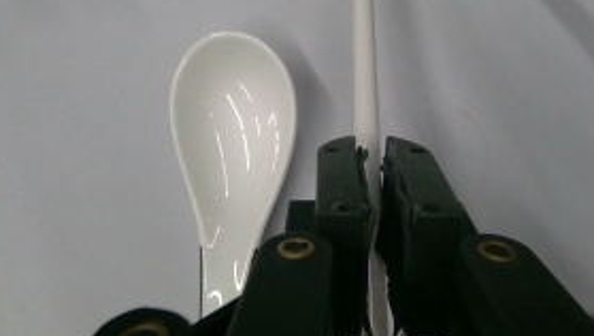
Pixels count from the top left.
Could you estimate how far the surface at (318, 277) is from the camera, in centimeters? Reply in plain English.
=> Roughly 6.3 cm from the viewpoint.
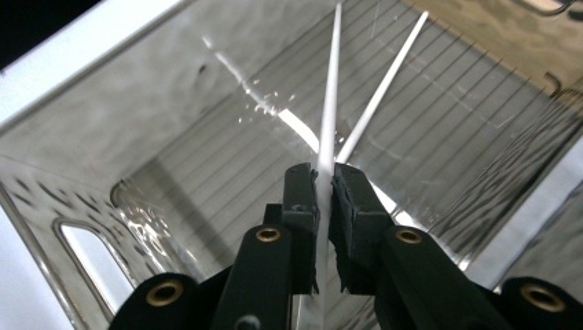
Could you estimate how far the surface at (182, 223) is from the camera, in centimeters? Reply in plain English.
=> Roughly 17.9 cm from the viewpoint.
